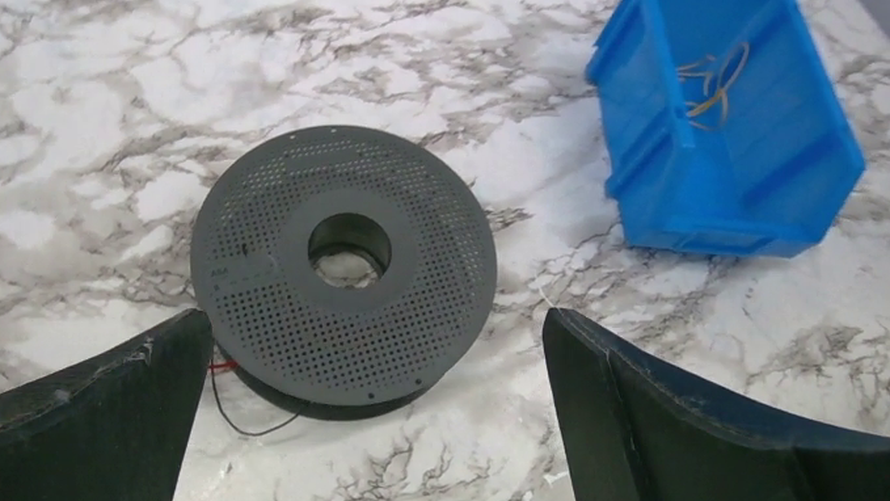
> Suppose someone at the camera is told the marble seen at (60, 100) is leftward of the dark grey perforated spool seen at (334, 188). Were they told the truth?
yes
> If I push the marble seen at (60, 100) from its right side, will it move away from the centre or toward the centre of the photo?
away from the centre
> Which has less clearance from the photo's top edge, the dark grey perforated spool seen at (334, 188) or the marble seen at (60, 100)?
the marble
